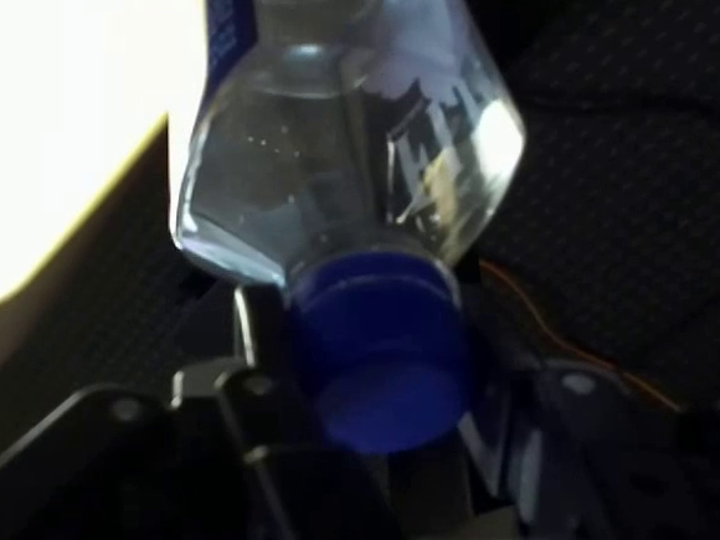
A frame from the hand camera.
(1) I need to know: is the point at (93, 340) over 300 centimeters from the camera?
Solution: no
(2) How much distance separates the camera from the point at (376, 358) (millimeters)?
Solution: approx. 150 millimeters
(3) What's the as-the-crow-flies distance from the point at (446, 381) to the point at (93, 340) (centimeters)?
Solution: approx. 127.4 centimeters
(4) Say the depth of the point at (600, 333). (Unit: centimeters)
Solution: approx. 138.7 centimeters
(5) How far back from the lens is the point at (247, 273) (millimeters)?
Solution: approx. 188 millimeters
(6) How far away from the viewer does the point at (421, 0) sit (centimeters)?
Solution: approx. 19.4 centimeters
